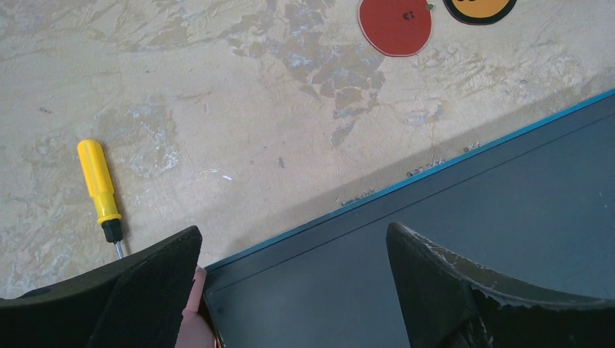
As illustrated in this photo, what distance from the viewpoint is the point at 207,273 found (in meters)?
0.240

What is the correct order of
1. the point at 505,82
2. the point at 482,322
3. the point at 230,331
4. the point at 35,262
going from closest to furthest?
the point at 482,322, the point at 230,331, the point at 35,262, the point at 505,82

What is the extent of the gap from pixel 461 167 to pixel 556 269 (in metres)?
0.110

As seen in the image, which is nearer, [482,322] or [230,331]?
[482,322]

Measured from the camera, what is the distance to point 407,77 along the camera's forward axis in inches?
12.55

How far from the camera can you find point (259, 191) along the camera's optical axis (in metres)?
0.295

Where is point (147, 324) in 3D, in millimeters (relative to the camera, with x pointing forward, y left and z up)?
(97, 52, -47)

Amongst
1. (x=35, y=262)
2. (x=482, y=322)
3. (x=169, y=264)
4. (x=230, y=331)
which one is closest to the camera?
(x=482, y=322)

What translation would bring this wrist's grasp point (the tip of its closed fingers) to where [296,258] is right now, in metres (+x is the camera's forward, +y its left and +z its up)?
(0.096, 0.004, -0.039)

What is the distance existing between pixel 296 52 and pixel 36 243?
0.305 m

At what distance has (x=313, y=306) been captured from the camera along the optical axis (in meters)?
0.238

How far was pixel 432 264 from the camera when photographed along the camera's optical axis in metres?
0.094

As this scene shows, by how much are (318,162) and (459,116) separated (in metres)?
0.151

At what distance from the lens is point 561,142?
265 mm

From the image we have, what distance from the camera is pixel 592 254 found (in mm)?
250

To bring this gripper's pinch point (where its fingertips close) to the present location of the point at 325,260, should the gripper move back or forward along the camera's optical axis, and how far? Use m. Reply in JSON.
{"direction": "forward", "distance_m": 0.096}

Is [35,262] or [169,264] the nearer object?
[169,264]

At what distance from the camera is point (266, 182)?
29.7cm

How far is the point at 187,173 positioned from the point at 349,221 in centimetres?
16.1

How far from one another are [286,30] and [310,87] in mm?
68

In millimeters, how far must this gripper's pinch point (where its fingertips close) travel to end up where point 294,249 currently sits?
102

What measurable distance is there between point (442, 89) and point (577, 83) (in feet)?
0.473

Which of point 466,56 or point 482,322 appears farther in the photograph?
point 466,56

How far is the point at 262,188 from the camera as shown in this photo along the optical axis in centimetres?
29.6

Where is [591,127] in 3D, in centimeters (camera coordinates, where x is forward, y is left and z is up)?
(26.8, -24.3, 4.3)

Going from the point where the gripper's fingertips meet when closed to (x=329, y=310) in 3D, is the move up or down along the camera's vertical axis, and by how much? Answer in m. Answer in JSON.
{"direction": "down", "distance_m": 0.078}

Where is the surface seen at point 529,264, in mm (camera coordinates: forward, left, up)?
(248, -175, -70)
